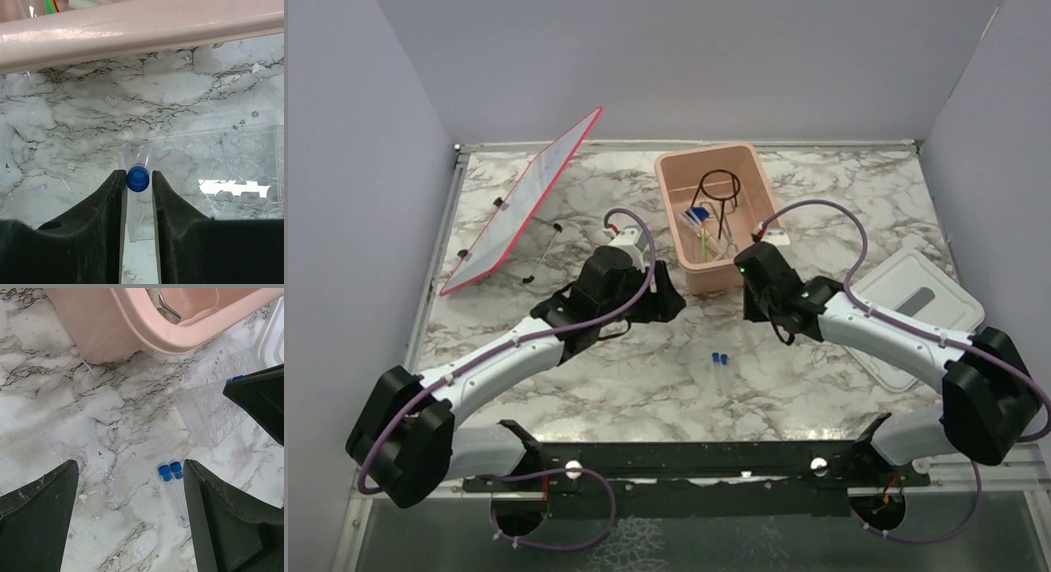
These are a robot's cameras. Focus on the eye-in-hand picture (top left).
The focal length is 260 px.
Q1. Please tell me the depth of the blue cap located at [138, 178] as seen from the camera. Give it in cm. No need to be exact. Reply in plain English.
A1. Seen from the camera, the blue cap located at [138, 178] lies at a depth of 14 cm.

